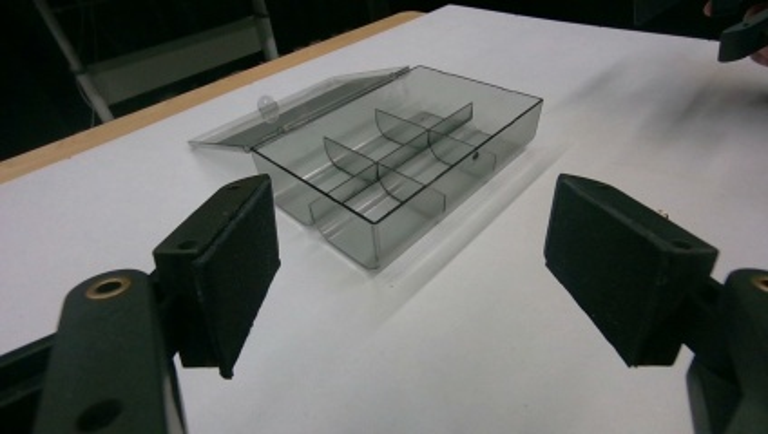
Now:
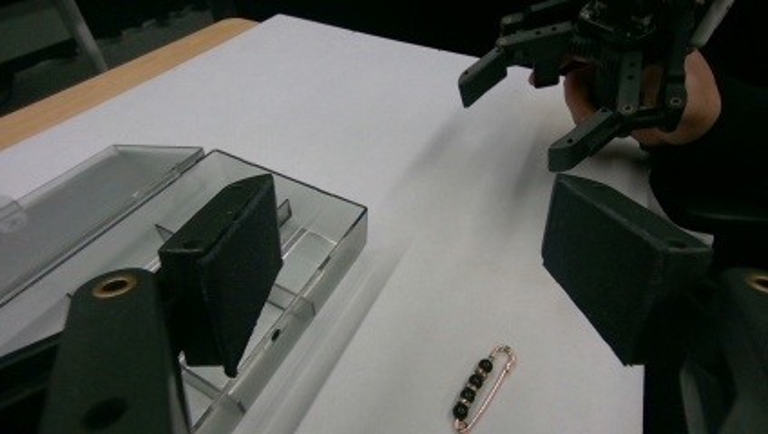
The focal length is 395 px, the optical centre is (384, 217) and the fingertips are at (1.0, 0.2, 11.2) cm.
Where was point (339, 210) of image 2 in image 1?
[516, 101]
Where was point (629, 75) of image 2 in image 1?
out of view
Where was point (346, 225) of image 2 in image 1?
[523, 109]
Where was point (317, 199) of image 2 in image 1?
[499, 96]
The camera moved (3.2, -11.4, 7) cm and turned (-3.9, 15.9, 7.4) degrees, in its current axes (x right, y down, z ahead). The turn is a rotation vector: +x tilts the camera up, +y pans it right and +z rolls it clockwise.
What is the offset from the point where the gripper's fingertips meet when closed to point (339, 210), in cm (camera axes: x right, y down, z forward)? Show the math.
In image 1: (516, 101)
Lens distortion: small
With the camera's turn undone = (516, 101) rotated by (3.9, -15.9, -7.4) degrees = (387, 68)
Shift in y = 68 − 210 = -142 px
Pixels from centre = 68 − 217 = -149 px
Depth = (focal length × move down − pixels from centre × move ahead) ÷ shift = (395 × (-11.4) − (-149) × 7) ÷ (-142) = (-4503 − (-1043)) ÷ (-142) = -3460 ÷ (-142) = 24.4 cm
Right of the camera = (x − centre x) × depth ÷ focal length = (339 − 384) × 24.4 ÷ 395 = -2.8 cm
Down from the camera = (y − centre y) × depth ÷ focal length = (210 − 217) × 24.4 ÷ 395 = -0.4 cm
From the fingertips = (right, down, depth) − fingertips = (-2.8, -0.4, 24.4) − (1.0, 0.2, 11.2) = (-3.8, -0.6, 13.2) cm
Is that point where the fingertips would close? no
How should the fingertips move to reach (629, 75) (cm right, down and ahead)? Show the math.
In image 1: out of view, so can't triangulate
Depth by eye ≈ 22.6 cm
Right of the camera ≈ 14.2 cm
Down from the camera ≈ -8.3 cm
From the fingertips = (right, down, depth) − fingertips = (14.2, -8.3, 22.6) − (1.0, 0.2, 11.2) = (13.2, -8.5, 11.4) cm
Is that point where the fingertips would close? no
